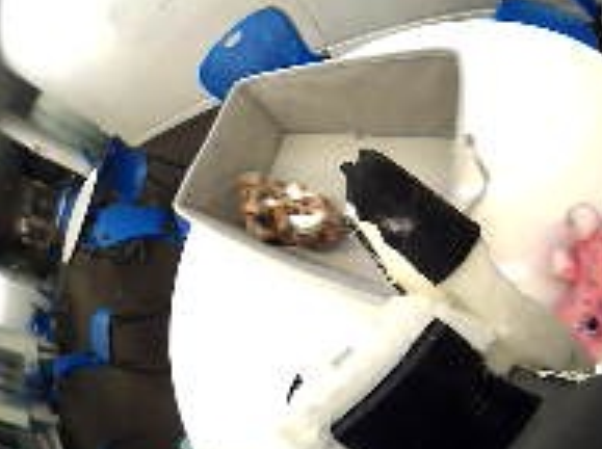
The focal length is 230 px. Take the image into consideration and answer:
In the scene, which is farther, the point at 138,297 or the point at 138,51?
the point at 138,297

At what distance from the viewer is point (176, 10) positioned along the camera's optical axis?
1.144 metres

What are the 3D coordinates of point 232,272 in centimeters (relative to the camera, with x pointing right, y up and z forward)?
(-12.8, -9.4, 43.4)

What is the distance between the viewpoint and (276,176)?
0.424 metres

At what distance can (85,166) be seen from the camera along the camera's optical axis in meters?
3.719

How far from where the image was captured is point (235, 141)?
0.354 meters

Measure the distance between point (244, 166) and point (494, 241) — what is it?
37.9 cm

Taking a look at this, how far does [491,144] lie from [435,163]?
8.9 cm

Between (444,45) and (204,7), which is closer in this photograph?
(444,45)

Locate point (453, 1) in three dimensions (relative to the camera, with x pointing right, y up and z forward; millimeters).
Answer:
(974, 1306, 852)

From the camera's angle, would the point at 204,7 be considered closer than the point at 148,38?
Yes

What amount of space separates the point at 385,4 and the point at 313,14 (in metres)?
0.482

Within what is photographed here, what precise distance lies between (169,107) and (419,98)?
3.019 meters

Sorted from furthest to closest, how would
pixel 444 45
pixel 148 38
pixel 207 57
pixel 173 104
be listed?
pixel 173 104, pixel 148 38, pixel 207 57, pixel 444 45

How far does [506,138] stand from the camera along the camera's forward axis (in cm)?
24.4

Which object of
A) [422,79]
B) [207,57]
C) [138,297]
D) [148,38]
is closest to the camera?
[422,79]

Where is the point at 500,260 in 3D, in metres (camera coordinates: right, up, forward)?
(0.232, -0.051, 0.225)

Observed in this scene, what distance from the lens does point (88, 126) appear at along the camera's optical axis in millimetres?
2852

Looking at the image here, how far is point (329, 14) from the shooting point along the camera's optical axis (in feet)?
3.779

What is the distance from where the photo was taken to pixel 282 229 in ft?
0.946

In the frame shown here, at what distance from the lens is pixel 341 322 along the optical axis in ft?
1.015

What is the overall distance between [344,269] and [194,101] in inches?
106.56

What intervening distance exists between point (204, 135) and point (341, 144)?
234.2 centimetres
